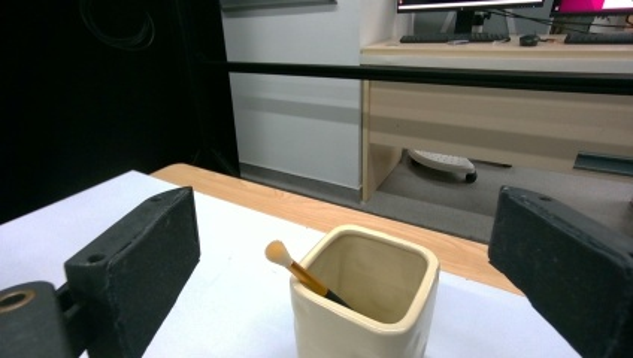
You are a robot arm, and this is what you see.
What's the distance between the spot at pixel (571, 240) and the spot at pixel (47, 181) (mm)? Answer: About 1582 millimetres
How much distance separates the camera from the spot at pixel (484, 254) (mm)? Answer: About 398 millimetres
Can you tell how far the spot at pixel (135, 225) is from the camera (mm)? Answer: About 71 millimetres
